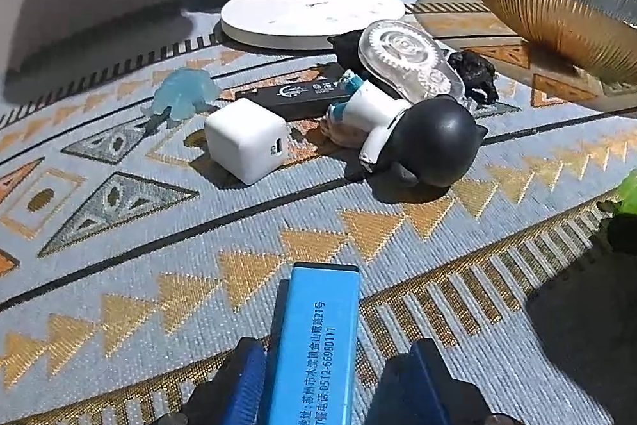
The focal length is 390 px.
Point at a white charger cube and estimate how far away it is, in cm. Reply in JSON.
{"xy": [244, 139], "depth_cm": 15.6}
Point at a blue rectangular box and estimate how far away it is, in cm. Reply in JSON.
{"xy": [314, 383], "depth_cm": 11.0}
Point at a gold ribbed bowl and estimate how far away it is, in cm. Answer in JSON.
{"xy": [580, 17], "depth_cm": 19.6}
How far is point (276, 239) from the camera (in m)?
0.16
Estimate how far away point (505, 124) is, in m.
0.21
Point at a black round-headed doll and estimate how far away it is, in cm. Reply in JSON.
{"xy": [429, 139], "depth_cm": 15.2}
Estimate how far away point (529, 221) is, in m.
0.16
